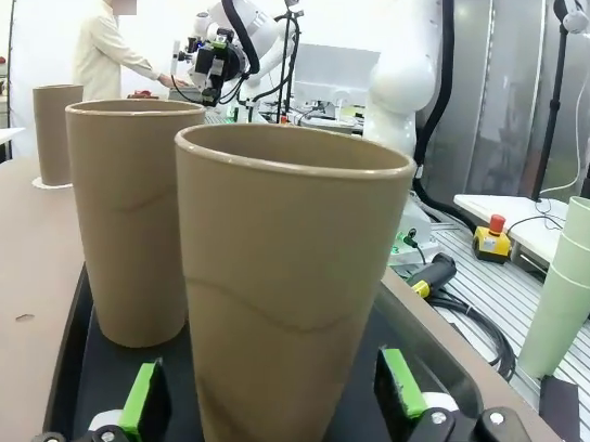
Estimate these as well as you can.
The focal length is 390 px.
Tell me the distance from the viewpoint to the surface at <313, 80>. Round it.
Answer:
~86 inches
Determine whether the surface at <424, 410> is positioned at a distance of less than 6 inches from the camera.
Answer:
yes
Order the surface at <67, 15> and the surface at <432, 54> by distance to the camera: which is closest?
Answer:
the surface at <432, 54>
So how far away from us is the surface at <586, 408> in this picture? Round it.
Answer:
~15 inches
